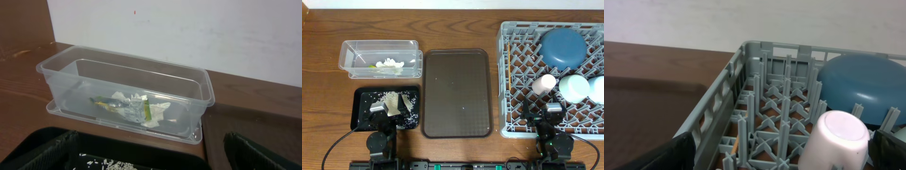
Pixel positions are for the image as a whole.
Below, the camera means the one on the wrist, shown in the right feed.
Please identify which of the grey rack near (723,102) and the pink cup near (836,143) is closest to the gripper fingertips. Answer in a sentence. It's the pink cup.
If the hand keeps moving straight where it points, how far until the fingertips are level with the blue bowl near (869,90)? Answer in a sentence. It's 0.187 m.
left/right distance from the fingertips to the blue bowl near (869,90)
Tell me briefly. Estimate: 0.146 m right.
